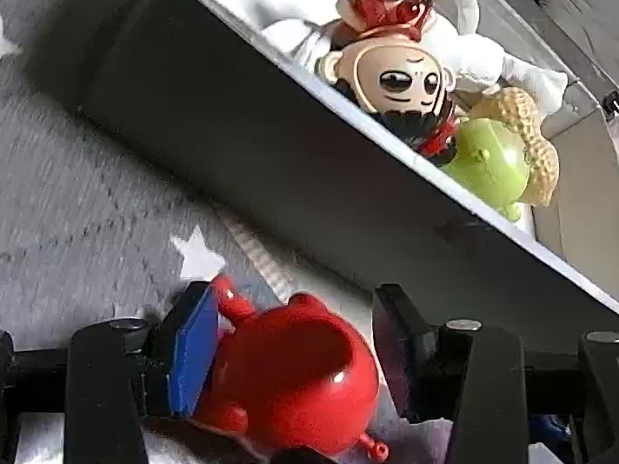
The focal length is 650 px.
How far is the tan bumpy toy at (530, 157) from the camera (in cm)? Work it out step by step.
Real span ≈ 6.8 cm
Edge pixels: (493, 93), (552, 194)
Apparent span = sqrt((552 - 493)^2 + (194 - 93)^2) = 117 px
Depth = focal length * real span / apparent span = 650 * 6.8 / 117 = 37.8 cm
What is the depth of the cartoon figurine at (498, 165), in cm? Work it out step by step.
Real span ≈ 4.2 cm
Edge pixels: (456, 135), (526, 186)
Apparent span = sqrt((526 - 456)^2 + (186 - 135)^2) = 87 px
Depth = focal length * real span / apparent span = 650 * 4.2 / 87 = 31.4 cm
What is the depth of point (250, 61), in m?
0.185
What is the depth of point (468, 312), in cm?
25.8
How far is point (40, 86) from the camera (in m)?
0.212
